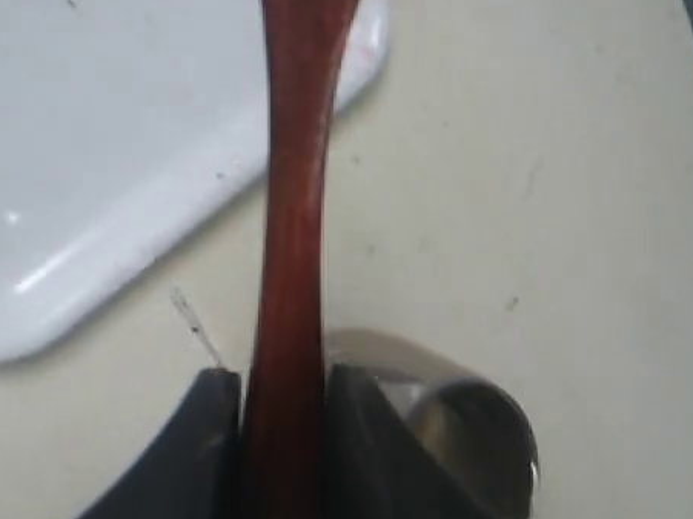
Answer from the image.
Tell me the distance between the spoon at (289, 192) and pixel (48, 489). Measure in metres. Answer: Around 0.169 m, point to point.
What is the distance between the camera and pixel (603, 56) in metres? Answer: That's 0.357 m.
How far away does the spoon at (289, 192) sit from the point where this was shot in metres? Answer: Roughly 0.099 m.
